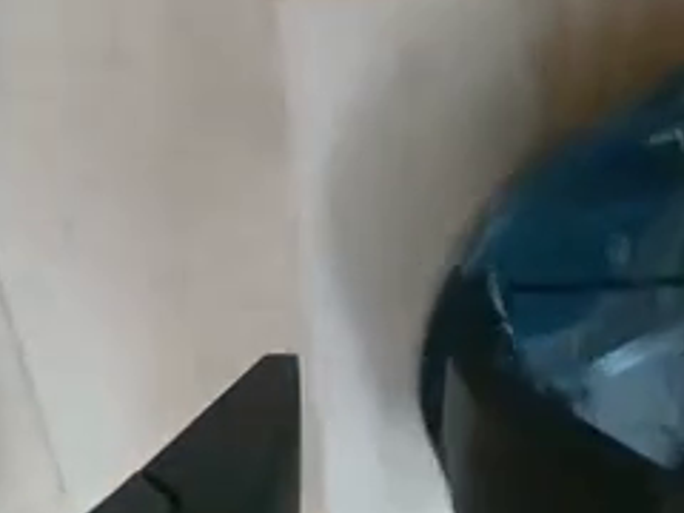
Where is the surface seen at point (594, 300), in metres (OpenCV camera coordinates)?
(0.035, 0.006, 0.132)

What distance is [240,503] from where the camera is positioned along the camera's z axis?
0.07 meters

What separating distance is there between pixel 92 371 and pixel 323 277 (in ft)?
0.12

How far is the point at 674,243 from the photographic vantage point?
0.13m

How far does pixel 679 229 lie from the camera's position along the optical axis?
131mm

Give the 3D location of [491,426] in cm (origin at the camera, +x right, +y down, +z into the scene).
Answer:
(1.4, 1.6, 8.9)

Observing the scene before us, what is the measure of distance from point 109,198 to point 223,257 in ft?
0.06

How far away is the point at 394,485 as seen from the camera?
170 mm

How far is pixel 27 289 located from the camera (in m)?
0.13

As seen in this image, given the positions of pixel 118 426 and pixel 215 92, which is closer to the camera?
pixel 215 92

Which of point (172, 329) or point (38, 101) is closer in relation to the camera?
point (38, 101)

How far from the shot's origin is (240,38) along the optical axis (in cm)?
12.2

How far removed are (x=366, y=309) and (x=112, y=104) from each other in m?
0.05

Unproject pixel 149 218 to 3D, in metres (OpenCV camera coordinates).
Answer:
(-0.028, -0.006, 0.130)

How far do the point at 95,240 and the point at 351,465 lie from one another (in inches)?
2.52

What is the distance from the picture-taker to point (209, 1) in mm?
118

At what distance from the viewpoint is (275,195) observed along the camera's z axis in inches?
5.30

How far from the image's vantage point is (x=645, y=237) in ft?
0.43
